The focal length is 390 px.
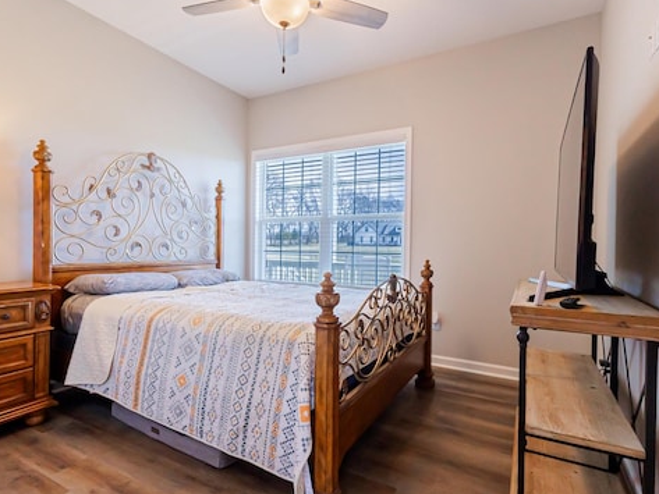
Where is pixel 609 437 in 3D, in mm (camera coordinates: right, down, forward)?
(801, 550, 1200)

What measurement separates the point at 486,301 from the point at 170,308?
252 cm

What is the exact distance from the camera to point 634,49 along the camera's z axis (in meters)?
1.98

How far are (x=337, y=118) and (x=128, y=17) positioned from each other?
6.71 ft

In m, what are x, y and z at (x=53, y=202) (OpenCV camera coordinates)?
(-2.00, -0.32, 2.62)

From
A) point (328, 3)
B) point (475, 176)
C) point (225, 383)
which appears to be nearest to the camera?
point (225, 383)

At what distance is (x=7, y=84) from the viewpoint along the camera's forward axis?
7.82ft

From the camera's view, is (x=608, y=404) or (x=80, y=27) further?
(x=80, y=27)

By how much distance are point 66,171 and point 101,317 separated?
1.28 m

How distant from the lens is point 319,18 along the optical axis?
292 centimetres

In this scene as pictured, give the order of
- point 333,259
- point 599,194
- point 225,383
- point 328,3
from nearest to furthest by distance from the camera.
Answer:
point 225,383 < point 328,3 < point 599,194 < point 333,259

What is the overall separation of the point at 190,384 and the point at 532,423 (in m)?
1.43

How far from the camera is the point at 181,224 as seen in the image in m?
3.72

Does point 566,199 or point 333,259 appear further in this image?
point 333,259

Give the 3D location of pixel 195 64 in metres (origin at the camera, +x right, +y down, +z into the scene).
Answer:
(-1.33, -1.81, 3.67)

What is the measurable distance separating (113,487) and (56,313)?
1.37 m

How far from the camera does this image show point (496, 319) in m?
3.31

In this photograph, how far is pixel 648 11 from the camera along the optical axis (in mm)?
1760

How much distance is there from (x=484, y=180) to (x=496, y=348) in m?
1.40

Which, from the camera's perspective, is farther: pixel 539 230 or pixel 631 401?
pixel 539 230

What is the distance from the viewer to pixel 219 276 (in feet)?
11.4

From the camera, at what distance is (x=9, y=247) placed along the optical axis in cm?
242

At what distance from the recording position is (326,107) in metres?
4.03
